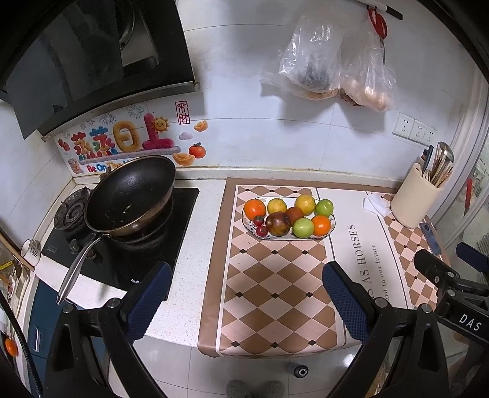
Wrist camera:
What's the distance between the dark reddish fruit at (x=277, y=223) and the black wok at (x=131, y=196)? roughly 47.9 centimetres
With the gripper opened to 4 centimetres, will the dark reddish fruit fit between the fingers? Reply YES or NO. NO
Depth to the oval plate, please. Approximately 52.4 centimetres.
